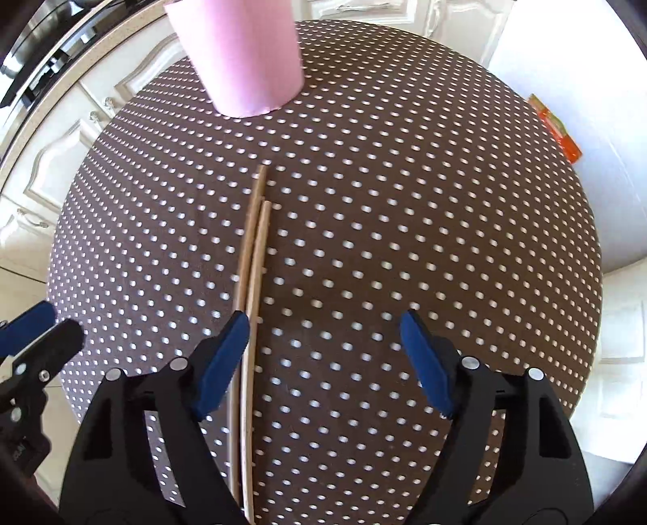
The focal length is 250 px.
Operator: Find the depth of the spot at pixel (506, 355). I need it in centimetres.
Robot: Approximately 11.5 centimetres.
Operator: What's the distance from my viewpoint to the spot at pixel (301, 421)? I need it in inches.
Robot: 4.4 inches, roughly.
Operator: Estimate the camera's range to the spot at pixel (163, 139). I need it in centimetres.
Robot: Its depth is about 16.8 centimetres.
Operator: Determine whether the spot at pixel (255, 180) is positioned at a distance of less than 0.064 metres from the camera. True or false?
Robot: false
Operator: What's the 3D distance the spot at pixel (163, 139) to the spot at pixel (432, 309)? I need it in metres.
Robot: Around 0.242 metres.
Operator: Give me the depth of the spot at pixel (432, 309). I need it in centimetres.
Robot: Estimated at 12.6 centimetres.
